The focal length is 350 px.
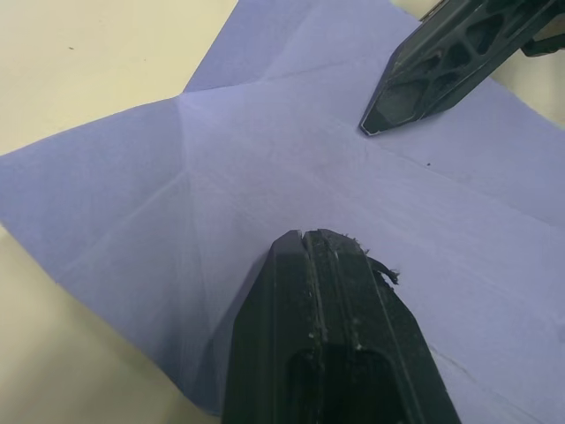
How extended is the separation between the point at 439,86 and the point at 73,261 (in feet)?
0.379

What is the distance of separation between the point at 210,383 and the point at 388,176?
3.18 inches

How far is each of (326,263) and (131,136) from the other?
6.3cm

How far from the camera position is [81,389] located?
0.078 m

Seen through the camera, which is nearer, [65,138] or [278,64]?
[65,138]

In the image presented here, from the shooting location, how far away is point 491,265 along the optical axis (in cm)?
10.9

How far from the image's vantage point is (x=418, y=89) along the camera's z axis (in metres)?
0.114

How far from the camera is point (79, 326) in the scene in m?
0.079

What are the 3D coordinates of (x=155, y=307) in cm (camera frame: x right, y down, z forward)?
(-3.0, 2.3, 8.1)

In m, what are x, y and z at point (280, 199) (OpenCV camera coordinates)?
(-0.001, -0.004, 0.105)

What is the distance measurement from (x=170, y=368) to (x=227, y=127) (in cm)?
6.9

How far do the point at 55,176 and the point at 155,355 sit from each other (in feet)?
0.149

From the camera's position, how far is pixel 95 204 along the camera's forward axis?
0.080 metres

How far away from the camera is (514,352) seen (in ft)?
0.313

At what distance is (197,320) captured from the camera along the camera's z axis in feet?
0.274

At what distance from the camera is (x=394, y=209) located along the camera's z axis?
0.363 feet

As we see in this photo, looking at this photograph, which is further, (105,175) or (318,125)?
(318,125)

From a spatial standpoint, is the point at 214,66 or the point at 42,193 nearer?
the point at 42,193

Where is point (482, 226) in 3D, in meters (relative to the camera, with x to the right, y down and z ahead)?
(0.066, 0.005, 0.114)

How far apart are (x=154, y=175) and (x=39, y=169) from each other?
28mm

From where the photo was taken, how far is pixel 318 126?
0.115 metres
